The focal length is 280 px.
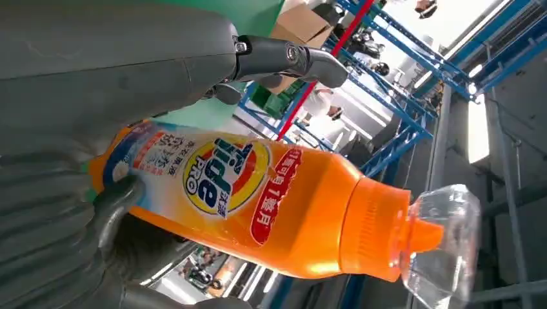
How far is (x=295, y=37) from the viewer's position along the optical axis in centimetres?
77.1

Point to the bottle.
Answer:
(270, 200)
